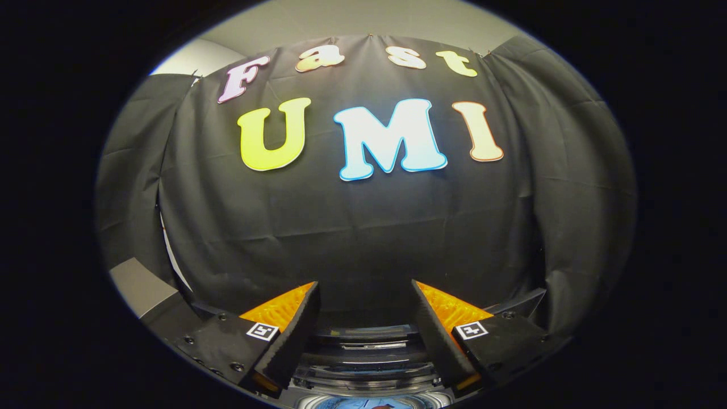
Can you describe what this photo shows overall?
A wide, round fisheye view shows a dark cloth backdrop with colourful cut-out letters on it spelling "Fast UMI". At the bottom, two gripper fingers with orange parts point up into the scene, each with a small black-and-white marker at its base.
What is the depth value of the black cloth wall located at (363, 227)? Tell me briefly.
Roughly 590 mm.
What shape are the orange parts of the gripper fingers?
Roughly triangular
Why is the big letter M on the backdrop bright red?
The M isn't red; it is a pale, whitish blue with a blue edge.
